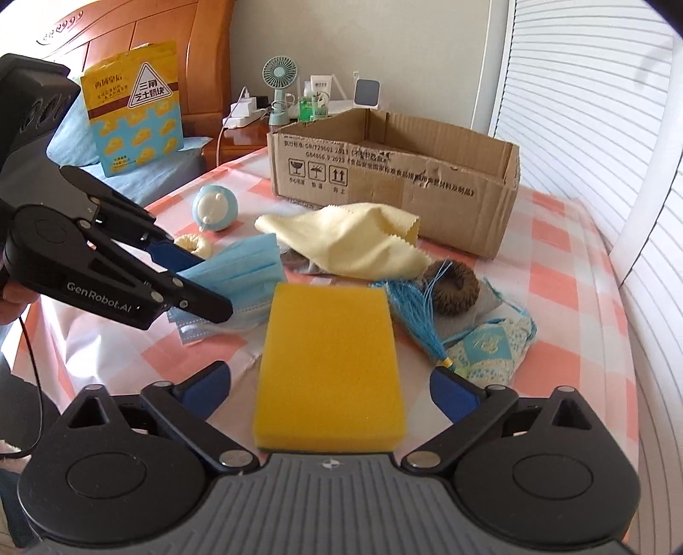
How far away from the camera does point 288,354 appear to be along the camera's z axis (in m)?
0.16

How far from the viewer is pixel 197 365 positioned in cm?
18.7

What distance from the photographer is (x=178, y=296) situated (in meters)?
0.15

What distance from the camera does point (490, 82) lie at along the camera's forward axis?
764 mm

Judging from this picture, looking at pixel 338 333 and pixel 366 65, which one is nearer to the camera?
pixel 338 333

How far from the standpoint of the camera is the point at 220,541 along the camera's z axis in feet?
0.12

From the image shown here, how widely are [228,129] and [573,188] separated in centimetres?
86.3

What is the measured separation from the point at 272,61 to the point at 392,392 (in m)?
0.91

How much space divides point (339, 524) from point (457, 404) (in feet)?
0.26

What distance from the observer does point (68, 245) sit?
105 mm

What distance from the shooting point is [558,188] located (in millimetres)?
510

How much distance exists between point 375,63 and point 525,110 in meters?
0.48

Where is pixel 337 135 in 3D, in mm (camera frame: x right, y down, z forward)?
(8, -226, 417)

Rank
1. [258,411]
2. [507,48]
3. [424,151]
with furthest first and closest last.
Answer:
[507,48] → [424,151] → [258,411]

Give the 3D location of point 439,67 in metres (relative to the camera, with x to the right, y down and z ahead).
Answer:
(0.342, -0.720, 0.785)

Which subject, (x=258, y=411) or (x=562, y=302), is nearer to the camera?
(x=258, y=411)

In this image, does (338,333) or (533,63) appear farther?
(533,63)

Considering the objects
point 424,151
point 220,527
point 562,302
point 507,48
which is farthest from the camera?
point 507,48

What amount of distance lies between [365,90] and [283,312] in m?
0.76

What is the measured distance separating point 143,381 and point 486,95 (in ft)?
3.69

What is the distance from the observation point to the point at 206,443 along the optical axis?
0.06 m

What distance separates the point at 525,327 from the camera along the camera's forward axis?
190 millimetres

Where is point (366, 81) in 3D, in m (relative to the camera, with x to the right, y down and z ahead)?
(0.090, -0.548, 0.690)
